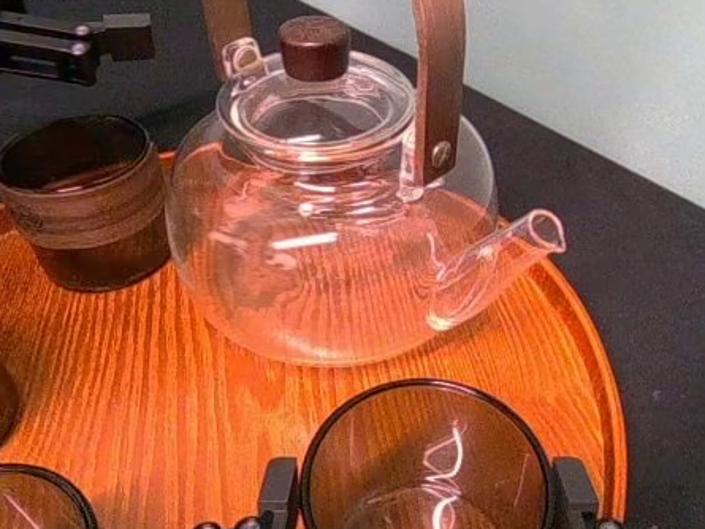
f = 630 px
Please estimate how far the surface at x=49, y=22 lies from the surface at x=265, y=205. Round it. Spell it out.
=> Thirteen centimetres.
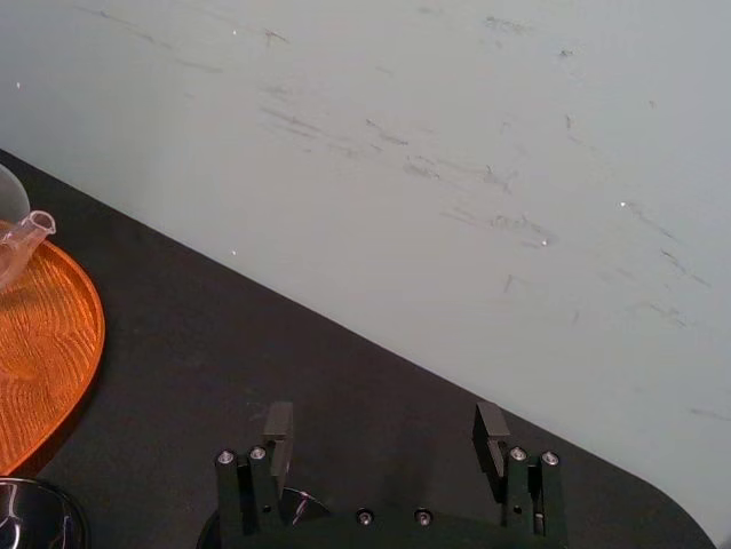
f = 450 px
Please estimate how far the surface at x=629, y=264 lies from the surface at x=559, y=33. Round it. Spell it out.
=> Eighteen centimetres.
